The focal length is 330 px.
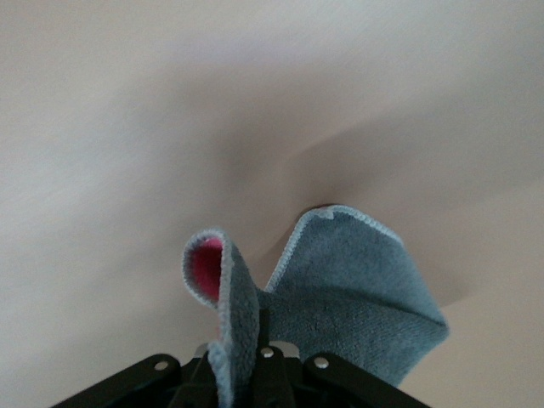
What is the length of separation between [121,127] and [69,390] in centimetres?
26.2

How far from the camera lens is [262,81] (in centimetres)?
17.6

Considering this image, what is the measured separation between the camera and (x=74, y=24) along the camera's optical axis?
17.1 cm

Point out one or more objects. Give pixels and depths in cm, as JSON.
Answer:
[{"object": "cloth", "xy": [349, 284], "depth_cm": 21.1}]

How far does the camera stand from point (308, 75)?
0.569 ft

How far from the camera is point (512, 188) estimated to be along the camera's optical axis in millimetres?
191

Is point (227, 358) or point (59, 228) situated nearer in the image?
point (227, 358)

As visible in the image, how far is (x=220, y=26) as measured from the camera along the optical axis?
167 millimetres

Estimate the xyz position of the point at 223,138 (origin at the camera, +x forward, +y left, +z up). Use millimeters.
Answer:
(191, 30, 39)

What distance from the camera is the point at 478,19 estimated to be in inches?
6.19

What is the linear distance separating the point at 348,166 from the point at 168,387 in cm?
14.3

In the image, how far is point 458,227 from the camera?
20.4 centimetres

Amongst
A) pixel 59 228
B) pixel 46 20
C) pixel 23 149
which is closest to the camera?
pixel 46 20

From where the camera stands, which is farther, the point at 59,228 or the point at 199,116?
the point at 59,228

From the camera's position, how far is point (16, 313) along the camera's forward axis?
0.867 ft

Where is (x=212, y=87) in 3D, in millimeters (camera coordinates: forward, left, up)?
(180, 33, 65)

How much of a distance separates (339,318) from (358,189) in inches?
3.10

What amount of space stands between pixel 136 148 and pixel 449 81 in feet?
0.587
